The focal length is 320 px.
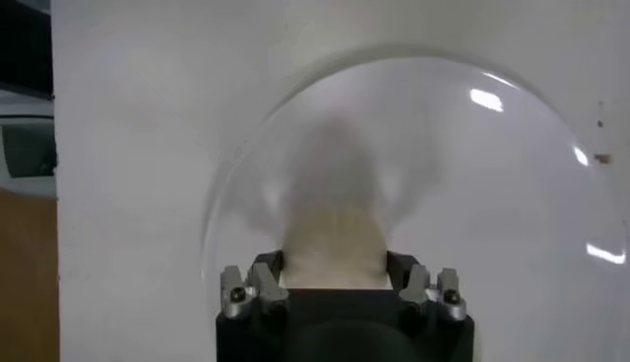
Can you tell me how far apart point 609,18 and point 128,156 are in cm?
41.2

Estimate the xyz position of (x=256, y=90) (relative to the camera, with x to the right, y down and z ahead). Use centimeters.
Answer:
(-5.0, -7.3, 25.7)

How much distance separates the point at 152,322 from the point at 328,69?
0.797 feet

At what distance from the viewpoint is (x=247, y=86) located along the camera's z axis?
0.26 metres

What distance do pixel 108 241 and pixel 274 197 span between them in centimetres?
13.5

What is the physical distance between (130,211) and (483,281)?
28.7cm

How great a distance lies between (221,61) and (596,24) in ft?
1.03

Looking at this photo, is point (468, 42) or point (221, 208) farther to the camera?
point (468, 42)

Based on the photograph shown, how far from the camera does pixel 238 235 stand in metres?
0.24

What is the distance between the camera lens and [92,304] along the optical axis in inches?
9.77

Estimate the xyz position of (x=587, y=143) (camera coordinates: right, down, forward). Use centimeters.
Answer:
(22.5, -3.3, 26.8)

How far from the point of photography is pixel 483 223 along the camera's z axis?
10.23 inches

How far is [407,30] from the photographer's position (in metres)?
0.26

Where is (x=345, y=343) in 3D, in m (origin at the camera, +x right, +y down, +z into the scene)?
(0.010, 0.060, 0.119)

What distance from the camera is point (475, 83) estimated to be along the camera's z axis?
0.23m

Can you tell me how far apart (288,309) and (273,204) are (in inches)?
4.34

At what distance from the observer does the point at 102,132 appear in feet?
0.82

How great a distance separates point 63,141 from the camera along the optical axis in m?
0.25

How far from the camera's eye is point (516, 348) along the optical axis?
259 millimetres

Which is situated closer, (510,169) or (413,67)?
(413,67)

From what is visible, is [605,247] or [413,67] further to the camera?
[605,247]
